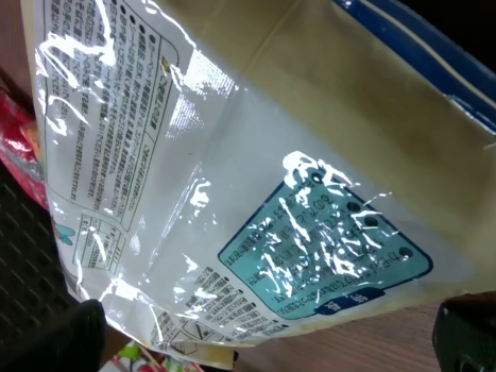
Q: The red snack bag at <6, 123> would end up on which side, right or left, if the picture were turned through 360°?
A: Left.
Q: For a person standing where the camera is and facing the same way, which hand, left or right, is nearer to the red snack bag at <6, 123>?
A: Left.
